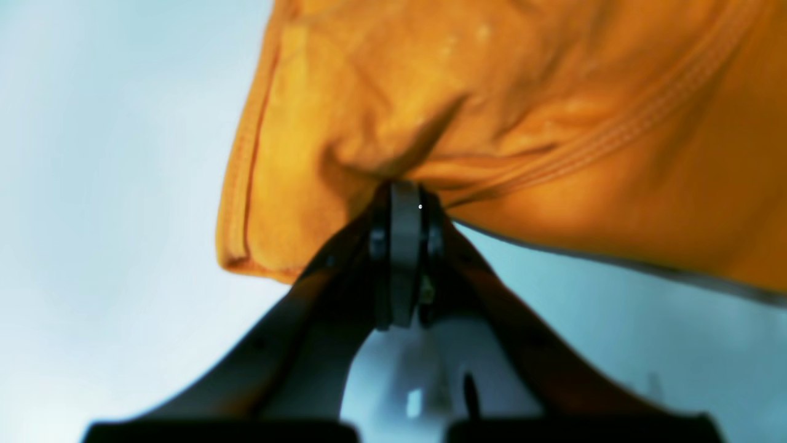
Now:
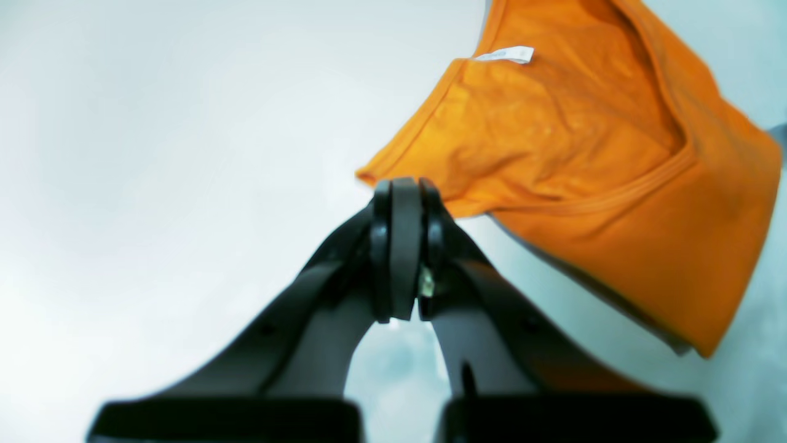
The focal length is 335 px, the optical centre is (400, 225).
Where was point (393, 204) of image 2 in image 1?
on the gripper
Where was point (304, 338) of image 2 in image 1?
on the gripper
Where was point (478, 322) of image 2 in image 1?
on the gripper
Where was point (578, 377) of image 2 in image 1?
on the gripper
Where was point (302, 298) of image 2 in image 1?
on the gripper
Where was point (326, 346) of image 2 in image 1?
on the gripper
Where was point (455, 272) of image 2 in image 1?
on the gripper
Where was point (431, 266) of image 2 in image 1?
on the gripper
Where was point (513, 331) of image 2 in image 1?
on the gripper
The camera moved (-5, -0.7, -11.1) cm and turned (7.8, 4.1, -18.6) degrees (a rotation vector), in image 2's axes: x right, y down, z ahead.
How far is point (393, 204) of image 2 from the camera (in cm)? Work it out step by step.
Match in image 1: it moves with the camera, so can't triangulate
Estimated depth ≈ 9.8 cm
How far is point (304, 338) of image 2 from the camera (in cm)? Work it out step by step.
Match in image 1: it moves with the camera, so can't triangulate
Estimated depth ≈ 6.2 cm
